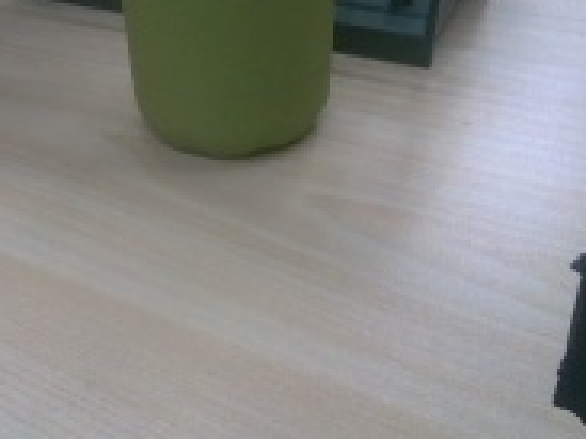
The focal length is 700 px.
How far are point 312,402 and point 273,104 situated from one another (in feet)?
0.348

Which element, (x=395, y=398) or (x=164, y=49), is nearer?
(x=395, y=398)

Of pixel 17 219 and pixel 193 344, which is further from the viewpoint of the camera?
pixel 17 219

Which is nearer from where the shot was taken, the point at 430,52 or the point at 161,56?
the point at 161,56

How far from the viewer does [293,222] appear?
21.1 cm

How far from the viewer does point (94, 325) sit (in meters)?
0.175

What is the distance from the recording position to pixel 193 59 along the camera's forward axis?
0.716ft

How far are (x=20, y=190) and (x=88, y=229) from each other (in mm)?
34

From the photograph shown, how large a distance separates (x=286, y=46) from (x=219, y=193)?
51 mm

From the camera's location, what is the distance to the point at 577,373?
9.6cm

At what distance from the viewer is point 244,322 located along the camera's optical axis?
178 millimetres

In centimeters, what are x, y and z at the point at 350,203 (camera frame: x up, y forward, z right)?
(0.5, 22.0, 1.7)

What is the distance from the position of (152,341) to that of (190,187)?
0.222 feet

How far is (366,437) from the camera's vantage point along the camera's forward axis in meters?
0.153

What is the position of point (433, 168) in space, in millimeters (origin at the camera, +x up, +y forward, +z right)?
(17, 236, 45)

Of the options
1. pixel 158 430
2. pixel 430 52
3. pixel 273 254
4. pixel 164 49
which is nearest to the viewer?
pixel 158 430

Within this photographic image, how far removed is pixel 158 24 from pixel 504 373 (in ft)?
0.461

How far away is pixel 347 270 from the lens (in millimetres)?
195

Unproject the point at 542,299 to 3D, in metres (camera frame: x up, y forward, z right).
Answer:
(-0.020, 0.189, 0.062)

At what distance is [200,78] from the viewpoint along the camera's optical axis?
0.726ft

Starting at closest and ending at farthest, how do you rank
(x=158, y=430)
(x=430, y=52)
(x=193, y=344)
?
(x=158, y=430) → (x=193, y=344) → (x=430, y=52)

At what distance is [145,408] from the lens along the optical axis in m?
0.155

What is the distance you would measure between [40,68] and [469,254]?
7.85 inches
